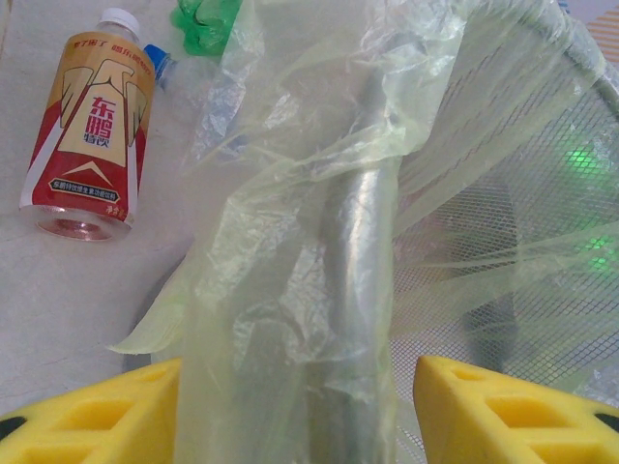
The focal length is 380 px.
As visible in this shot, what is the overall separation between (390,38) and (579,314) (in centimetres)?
23.1

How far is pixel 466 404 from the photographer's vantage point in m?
0.07

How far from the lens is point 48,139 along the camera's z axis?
23.6 centimetres

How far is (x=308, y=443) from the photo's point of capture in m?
0.07

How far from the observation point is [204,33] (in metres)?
0.35

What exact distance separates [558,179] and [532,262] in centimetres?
6.0

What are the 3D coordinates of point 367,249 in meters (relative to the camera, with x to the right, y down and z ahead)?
(0.013, 0.003, 0.078)

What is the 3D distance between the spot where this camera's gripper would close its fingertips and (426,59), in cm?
8.5

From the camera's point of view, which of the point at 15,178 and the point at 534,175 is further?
the point at 15,178

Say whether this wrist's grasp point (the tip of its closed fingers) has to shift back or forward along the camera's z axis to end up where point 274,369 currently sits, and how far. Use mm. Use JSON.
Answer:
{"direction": "back", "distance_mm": 18}

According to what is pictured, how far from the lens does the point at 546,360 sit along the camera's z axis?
24.4 cm

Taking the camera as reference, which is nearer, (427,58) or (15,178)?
(427,58)

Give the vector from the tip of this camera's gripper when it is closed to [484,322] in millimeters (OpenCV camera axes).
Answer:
(131, 30, 182)

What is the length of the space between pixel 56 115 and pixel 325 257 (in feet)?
0.81

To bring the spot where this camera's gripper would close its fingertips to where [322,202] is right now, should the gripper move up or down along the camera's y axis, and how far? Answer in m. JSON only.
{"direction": "up", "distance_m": 0.042}

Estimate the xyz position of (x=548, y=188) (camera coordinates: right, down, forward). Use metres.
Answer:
(0.146, -0.027, 0.224)

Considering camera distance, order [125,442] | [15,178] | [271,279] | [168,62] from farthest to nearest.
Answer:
[168,62], [15,178], [271,279], [125,442]

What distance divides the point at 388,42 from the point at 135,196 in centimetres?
21.7

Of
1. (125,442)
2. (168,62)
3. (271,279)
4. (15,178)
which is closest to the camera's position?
(125,442)

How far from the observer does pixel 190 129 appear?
361mm

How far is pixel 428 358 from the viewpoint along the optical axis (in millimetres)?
86

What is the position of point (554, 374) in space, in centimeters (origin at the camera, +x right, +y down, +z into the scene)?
(16.0, 9.0, 23.9)

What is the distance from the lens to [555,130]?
19.9 centimetres

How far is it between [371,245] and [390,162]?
0.02m

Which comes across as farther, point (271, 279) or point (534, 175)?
point (534, 175)

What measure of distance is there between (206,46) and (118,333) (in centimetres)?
26.9

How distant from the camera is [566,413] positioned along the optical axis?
2.47 inches
